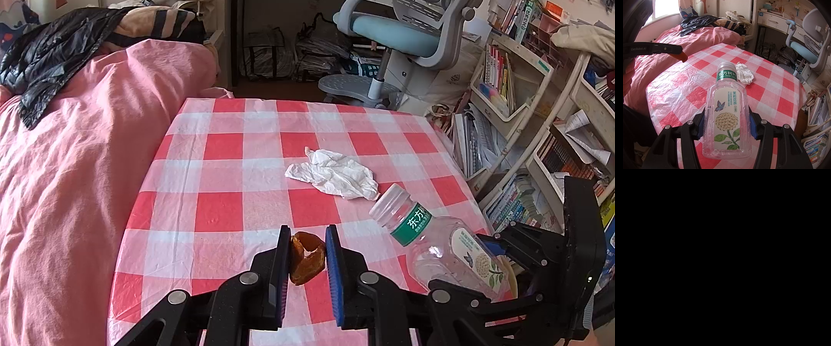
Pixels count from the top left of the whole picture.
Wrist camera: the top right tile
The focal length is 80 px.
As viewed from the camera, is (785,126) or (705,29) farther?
(705,29)

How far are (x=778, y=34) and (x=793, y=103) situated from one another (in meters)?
1.466

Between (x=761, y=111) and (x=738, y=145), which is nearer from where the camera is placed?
(x=738, y=145)

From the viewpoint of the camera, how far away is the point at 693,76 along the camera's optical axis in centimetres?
25.8

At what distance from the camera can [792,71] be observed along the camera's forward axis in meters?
0.737

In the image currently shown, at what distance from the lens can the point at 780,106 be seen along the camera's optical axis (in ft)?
0.604

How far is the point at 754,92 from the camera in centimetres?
21.8

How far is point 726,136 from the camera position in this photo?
0.070m

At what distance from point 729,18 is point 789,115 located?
1.114 m

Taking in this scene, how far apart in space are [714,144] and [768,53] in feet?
4.553

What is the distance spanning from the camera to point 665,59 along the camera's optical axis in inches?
11.38

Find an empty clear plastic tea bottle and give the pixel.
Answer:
[727, 110]

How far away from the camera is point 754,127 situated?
0.072 metres

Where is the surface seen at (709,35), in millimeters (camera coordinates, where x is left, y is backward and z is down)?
(126, -482, -377)

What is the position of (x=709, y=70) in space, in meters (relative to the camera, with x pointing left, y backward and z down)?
(0.061, -0.278, -0.060)

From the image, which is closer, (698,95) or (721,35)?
(698,95)

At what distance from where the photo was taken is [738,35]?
56.7 centimetres

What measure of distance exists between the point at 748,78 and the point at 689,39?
1.428 feet
